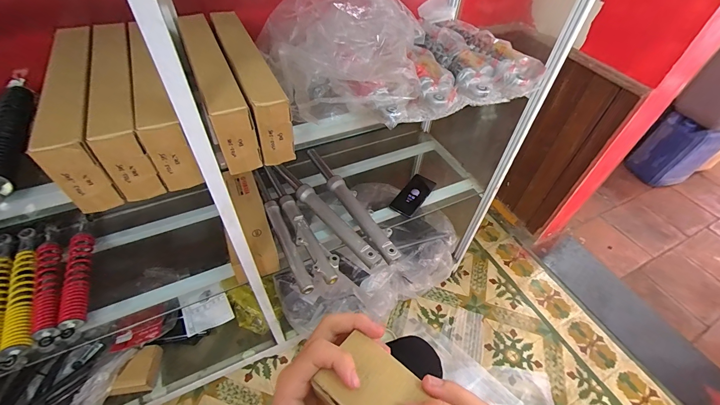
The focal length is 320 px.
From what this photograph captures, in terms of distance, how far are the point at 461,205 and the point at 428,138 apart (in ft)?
0.91

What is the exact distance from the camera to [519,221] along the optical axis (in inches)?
57.59

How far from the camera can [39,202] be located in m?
0.49

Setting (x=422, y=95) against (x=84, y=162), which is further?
(x=422, y=95)

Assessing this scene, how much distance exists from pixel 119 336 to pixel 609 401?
1537 millimetres

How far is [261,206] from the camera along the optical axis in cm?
83.6

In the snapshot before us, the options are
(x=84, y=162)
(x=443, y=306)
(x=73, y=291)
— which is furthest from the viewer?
(x=443, y=306)

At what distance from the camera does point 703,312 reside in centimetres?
133.0

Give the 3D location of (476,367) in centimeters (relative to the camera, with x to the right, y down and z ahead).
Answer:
(39.8, 56.4, 109.1)

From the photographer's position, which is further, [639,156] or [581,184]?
[639,156]

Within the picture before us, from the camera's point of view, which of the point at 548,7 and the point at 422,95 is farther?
the point at 548,7

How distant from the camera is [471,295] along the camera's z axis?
126.5cm

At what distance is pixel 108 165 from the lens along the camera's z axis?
0.41m

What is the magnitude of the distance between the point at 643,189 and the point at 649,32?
1.31 metres

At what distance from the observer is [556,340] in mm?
1165

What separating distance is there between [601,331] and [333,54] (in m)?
1.35

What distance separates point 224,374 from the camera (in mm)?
1004

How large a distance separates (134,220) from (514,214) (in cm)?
145.7

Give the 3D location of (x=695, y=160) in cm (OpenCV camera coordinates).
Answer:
(168.8, -21.1, 160.8)

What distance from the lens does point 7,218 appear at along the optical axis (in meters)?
0.47

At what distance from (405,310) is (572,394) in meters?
0.59

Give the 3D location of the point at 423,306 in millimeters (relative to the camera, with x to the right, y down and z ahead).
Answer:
(245, 401, 1238)

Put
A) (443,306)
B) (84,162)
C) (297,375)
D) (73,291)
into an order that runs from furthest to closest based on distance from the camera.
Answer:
1. (443,306)
2. (73,291)
3. (84,162)
4. (297,375)
